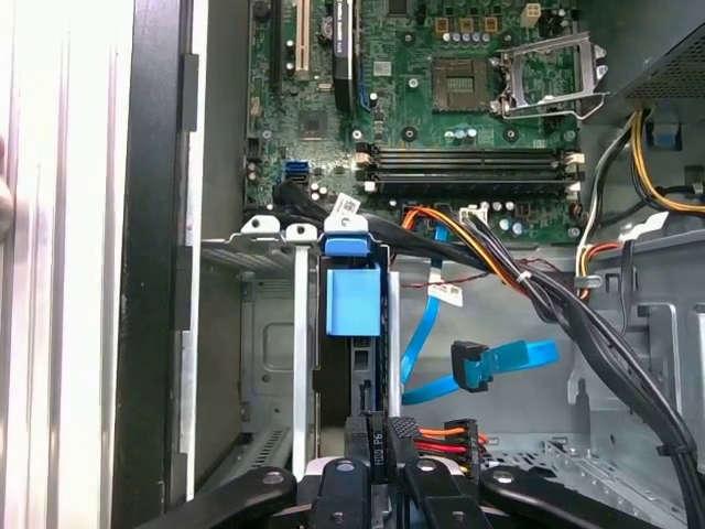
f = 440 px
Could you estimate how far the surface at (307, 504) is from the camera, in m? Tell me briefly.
Along the camera's viewing axis, the surface at (307, 504) is 0.10 metres out.
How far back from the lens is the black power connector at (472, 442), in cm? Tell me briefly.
The black power connector at (472, 442) sits 18 centimetres from the camera.
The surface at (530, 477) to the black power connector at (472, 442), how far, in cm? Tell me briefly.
Going straight from the surface at (530, 477) to the black power connector at (472, 442) covers 8 centimetres.
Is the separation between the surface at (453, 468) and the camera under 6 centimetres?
Nope.
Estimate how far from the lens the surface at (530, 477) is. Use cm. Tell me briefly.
The estimated depth of the surface at (530, 477) from the camera is 11 centimetres.
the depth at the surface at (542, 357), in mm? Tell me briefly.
The depth of the surface at (542, 357) is 185 millimetres.
